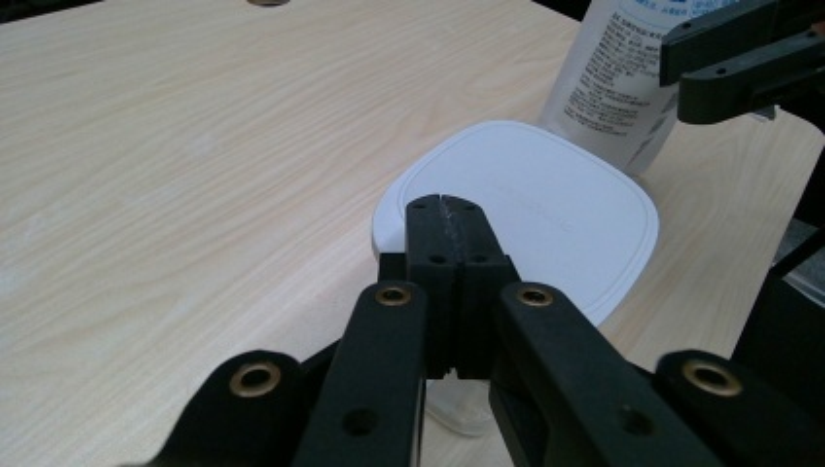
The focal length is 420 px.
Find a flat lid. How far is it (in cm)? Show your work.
Pixel: (545, 205)
Edges: (403, 173), (651, 254)
Size in the image = sqrt((651 - 403)**2 + (254 - 173)**2) = 261 px
Physical size ~ 7.5 cm
Depth = focal length * physical size / size in the image = 420 * 7.5 / 261 = 12.1 cm
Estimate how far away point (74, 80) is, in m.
0.336
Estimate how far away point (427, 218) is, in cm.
10.3
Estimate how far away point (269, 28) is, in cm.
41.5
